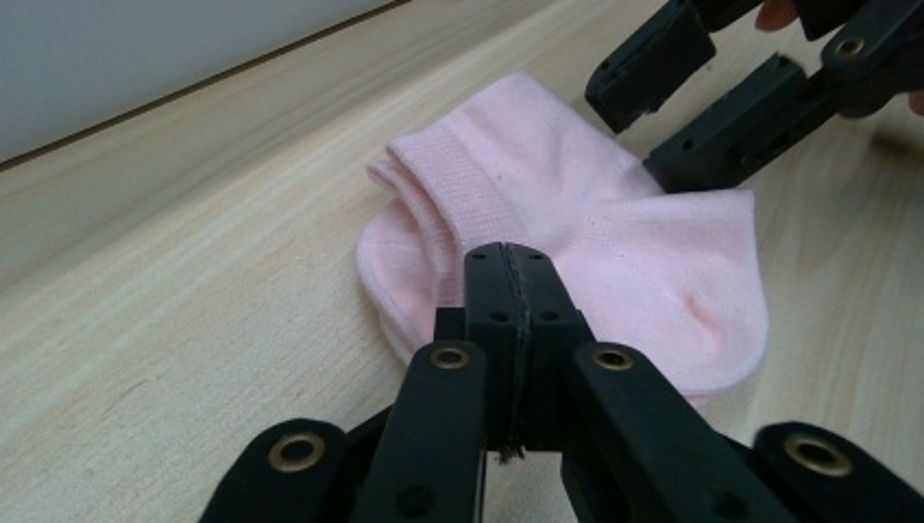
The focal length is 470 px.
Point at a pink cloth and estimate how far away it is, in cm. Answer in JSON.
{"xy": [511, 175], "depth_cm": 11.3}
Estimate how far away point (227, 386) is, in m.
0.106
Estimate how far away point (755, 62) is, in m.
0.225
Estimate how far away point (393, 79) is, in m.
0.178
